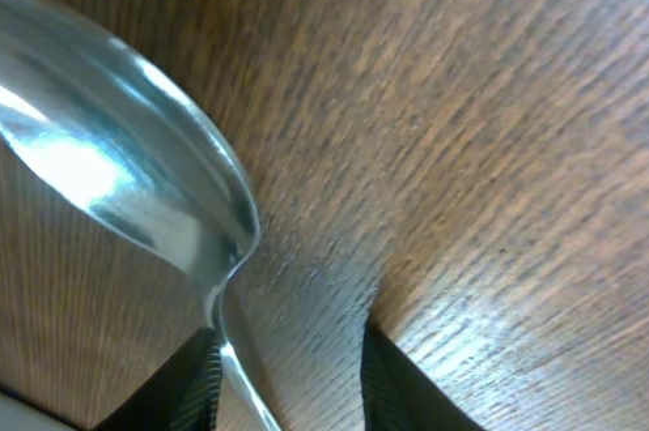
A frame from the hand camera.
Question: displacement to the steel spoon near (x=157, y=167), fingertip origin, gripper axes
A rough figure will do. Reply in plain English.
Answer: It's 2 centimetres to the left, 4 centimetres up and 0 centimetres back.

